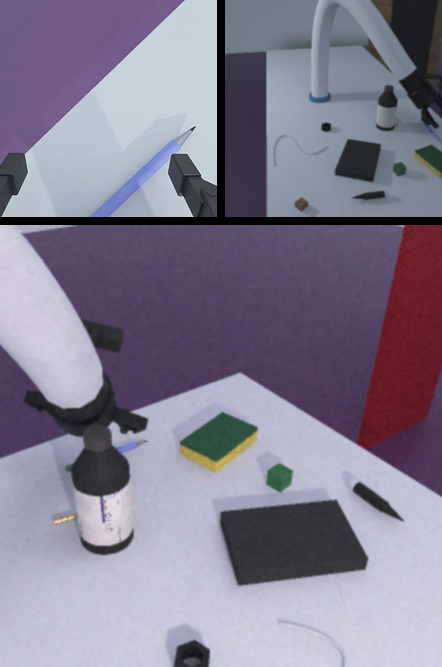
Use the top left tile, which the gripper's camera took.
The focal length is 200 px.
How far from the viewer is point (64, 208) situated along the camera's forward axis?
6.33 inches

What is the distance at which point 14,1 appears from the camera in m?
1.536

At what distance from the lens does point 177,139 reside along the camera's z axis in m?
0.159

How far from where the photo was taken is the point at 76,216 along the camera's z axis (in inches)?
6.22

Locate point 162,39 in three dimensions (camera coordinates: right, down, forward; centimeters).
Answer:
(5.2, -6.8, 19.6)

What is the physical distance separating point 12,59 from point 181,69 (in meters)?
1.439

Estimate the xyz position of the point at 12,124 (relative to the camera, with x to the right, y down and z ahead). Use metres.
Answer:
(-0.606, 0.105, 1.224)

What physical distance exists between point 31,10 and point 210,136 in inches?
65.86

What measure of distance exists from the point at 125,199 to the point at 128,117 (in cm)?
6.6

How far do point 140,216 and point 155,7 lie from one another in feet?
4.749

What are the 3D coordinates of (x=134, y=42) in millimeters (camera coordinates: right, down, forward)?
(170, -425, 1288)

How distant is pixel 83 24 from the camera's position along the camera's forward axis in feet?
4.541

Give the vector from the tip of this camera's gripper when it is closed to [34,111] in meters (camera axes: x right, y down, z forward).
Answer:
(-0.466, -0.014, 1.115)

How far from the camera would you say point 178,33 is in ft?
0.640

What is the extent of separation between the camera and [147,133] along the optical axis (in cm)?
17.1

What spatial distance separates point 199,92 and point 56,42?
4.419ft

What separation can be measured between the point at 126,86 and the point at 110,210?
105 mm

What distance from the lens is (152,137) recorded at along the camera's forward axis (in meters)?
0.169

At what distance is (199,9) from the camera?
0.657 feet
